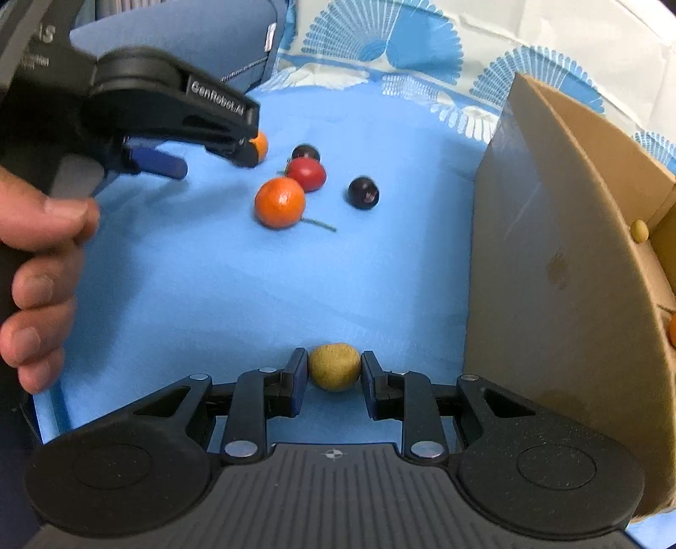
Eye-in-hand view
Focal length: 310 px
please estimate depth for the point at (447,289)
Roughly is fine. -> 9 inches.
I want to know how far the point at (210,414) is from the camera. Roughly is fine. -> 3 inches.
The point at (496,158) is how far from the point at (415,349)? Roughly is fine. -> 8 inches.
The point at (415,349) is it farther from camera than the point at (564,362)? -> Yes.
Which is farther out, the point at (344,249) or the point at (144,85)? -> The point at (344,249).
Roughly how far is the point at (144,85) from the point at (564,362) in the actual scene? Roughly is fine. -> 7 inches.
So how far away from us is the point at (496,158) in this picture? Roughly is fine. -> 10 inches.
